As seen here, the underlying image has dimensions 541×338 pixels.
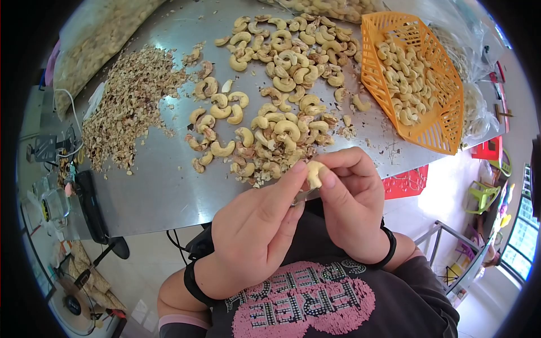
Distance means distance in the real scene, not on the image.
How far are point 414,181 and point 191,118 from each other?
0.657 m

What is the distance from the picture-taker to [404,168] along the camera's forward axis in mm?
236

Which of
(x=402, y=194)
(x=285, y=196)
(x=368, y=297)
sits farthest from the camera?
(x=402, y=194)

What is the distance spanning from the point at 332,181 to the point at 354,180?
0.036 metres

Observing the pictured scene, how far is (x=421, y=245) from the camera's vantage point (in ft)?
3.806

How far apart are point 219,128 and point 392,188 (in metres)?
0.531

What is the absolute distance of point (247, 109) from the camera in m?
0.200

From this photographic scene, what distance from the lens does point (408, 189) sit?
491 millimetres

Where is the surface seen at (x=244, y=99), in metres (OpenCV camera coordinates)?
(-0.044, -0.096, 0.191)

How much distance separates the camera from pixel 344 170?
0.494 feet

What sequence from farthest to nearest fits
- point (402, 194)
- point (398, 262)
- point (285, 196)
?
point (402, 194), point (398, 262), point (285, 196)

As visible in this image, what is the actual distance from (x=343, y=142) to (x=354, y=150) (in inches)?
3.49

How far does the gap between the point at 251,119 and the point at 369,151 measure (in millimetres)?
169

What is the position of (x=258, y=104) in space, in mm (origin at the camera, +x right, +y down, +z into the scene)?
(-28, -91, 199)

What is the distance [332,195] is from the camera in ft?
0.416

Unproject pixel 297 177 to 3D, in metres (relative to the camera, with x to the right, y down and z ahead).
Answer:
(0.011, -0.001, 0.111)

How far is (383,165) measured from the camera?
23.2 centimetres

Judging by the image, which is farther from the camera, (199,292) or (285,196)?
(199,292)

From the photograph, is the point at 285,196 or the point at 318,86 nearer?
the point at 285,196

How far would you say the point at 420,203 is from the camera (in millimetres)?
1150

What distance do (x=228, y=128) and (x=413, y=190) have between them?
62.9 centimetres

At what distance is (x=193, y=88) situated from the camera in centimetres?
18.5

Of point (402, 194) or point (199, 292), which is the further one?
point (402, 194)
